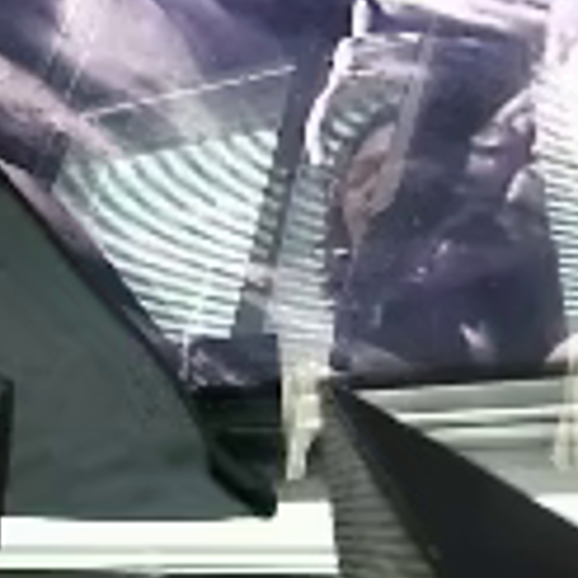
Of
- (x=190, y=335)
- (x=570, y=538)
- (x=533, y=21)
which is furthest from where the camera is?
(x=190, y=335)

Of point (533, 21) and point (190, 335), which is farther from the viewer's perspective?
point (190, 335)

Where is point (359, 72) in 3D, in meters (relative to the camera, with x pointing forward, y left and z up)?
(0.192, -0.012, 0.038)

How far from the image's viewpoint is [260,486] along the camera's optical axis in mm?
302

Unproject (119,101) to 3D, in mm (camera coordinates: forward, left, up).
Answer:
(205, 32, 36)

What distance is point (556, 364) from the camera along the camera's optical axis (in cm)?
25.0

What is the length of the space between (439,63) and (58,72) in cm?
7.0

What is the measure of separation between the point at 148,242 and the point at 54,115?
0.040 meters

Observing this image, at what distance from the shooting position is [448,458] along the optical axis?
137 mm

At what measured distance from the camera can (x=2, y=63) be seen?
202mm

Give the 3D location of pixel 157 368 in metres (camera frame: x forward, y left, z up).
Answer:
(0.275, 0.033, -0.020)

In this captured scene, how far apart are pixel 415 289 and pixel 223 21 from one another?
0.078m

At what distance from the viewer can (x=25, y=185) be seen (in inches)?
9.02

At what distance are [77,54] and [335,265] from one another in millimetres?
73

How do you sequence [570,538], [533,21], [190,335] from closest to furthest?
[570,538]
[533,21]
[190,335]

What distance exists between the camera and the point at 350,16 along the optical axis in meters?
0.182

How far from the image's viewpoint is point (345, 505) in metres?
0.152

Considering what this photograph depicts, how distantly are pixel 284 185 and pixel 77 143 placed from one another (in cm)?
4.3

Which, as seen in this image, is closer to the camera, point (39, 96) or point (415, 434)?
point (415, 434)

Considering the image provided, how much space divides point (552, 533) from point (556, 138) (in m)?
0.098

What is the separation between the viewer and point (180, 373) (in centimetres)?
28.0

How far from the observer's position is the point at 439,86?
0.192m

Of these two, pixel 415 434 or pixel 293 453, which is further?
pixel 293 453
